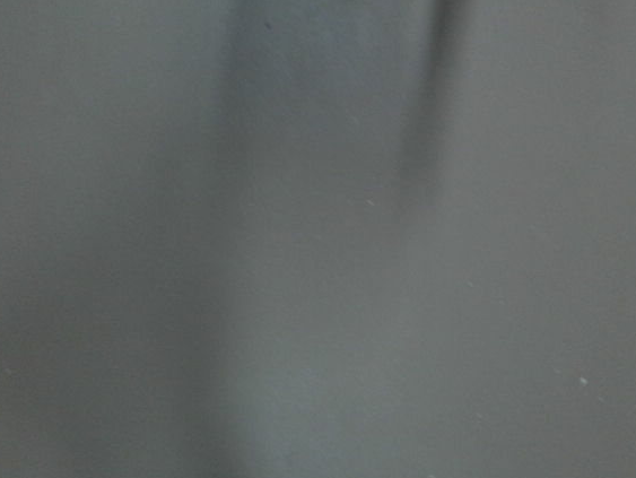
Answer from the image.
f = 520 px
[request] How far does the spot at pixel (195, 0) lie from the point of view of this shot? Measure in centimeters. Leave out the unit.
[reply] 31.1
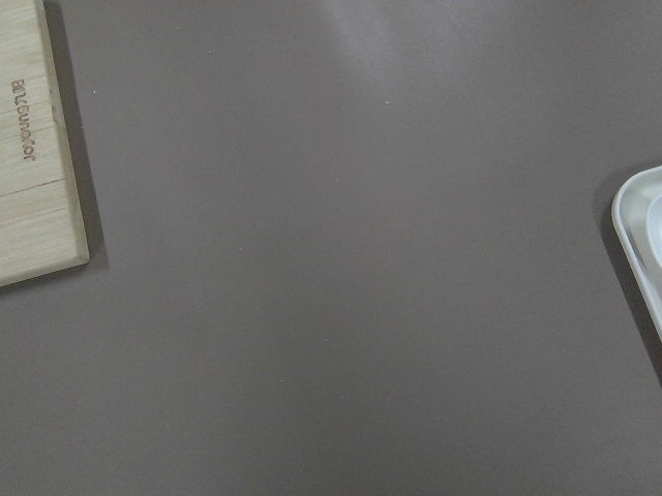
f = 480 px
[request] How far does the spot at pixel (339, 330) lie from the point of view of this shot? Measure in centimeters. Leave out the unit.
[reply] 35.5
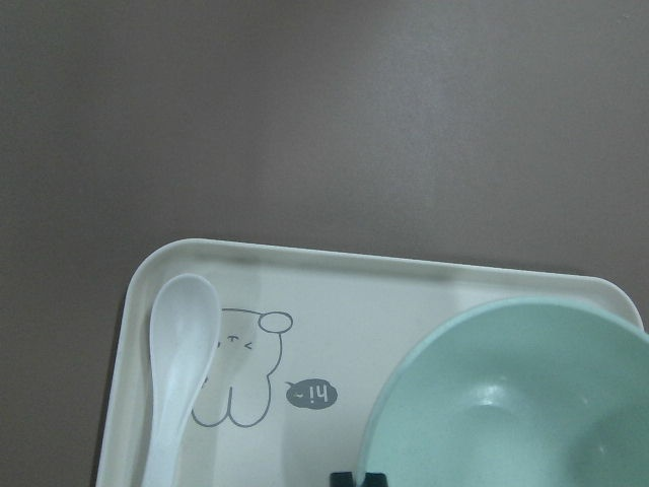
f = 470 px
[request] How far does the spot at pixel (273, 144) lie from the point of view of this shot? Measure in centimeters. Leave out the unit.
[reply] 29.0
